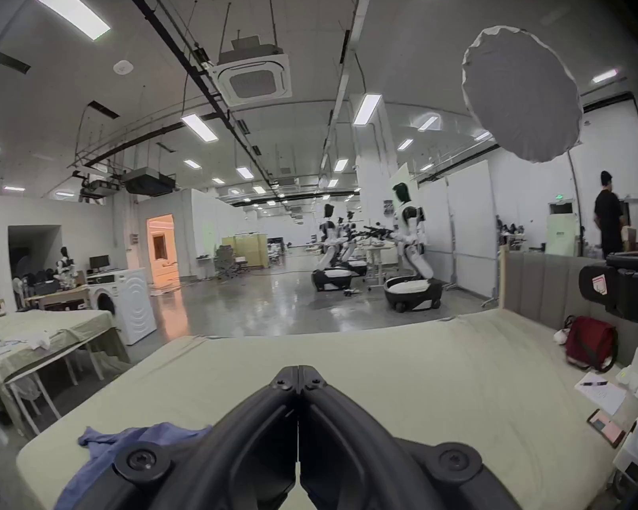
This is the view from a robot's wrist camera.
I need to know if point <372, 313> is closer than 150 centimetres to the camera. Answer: no
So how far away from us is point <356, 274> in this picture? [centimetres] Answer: 498.4 centimetres
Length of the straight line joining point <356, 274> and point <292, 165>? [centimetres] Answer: 559.0 centimetres
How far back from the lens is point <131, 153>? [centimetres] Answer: 528.2 centimetres
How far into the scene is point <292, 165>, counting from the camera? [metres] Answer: 8.443 metres
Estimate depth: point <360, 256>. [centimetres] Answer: 540.2 centimetres
